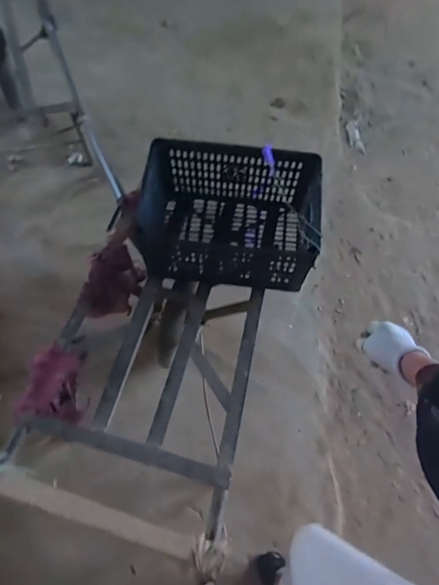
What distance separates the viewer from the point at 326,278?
1.665m

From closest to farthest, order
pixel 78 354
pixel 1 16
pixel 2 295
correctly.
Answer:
1. pixel 78 354
2. pixel 2 295
3. pixel 1 16

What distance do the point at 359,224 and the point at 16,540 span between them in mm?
1845

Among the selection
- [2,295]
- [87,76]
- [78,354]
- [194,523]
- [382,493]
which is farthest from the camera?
[87,76]

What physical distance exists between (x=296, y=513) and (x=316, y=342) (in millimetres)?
611

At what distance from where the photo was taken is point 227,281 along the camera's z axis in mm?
1051

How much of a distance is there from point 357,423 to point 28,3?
7.374 feet

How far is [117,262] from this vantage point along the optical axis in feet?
3.670

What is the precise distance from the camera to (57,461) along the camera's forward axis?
123.5 cm

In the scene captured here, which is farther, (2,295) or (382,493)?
(2,295)

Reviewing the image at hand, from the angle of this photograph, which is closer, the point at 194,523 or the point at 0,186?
the point at 194,523

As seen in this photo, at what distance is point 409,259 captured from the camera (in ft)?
5.854

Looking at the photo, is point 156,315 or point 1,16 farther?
point 1,16

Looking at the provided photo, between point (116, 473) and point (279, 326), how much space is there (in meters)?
0.790

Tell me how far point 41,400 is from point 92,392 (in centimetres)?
16.9

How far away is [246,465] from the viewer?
1236 mm

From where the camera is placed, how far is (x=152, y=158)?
98.0cm

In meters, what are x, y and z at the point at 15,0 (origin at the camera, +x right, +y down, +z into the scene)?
(-0.887, -1.271, 1.694)

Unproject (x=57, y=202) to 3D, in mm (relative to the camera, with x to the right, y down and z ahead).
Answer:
(-723, -402, 1715)

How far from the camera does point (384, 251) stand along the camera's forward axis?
180.4 centimetres

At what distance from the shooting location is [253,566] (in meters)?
1.083

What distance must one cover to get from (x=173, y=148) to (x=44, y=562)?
121.0 cm

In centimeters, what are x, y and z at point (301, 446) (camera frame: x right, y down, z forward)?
(28.0, 52.6, 127.7)
